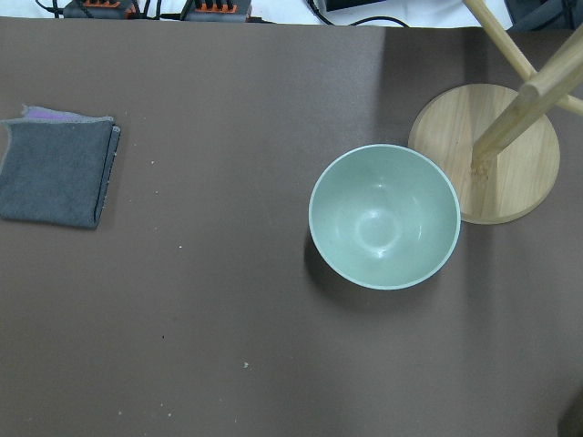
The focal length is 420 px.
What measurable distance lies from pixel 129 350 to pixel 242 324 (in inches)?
4.65

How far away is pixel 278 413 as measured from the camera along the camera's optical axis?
15.85 inches

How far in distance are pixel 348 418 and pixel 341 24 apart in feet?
1.662

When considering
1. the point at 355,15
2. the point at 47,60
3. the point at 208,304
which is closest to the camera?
the point at 208,304

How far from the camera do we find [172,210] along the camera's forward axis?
1.492 ft

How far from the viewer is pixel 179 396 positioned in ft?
1.356

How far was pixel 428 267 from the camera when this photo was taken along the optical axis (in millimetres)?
375

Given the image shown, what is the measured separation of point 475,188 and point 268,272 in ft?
0.737

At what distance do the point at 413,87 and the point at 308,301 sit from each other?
258mm

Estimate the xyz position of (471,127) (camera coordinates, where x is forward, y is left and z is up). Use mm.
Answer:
(436, -185, 92)

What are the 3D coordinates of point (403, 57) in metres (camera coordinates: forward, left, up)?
(0.471, -0.123, 0.178)

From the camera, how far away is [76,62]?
504 millimetres

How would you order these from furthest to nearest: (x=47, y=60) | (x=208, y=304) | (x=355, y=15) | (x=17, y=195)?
(x=355, y=15)
(x=47, y=60)
(x=17, y=195)
(x=208, y=304)

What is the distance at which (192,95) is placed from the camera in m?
0.482

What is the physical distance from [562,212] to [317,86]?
0.286 m

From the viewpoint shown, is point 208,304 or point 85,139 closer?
point 208,304

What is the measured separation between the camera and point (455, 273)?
41.7cm

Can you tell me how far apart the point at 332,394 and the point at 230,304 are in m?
0.131

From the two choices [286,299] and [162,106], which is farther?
[162,106]

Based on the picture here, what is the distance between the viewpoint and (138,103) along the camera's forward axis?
1.593 ft

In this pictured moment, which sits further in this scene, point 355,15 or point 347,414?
point 355,15

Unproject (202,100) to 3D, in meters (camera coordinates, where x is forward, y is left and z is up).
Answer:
(0.480, 0.102, 0.133)

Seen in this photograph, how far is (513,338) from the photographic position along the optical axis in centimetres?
40.0
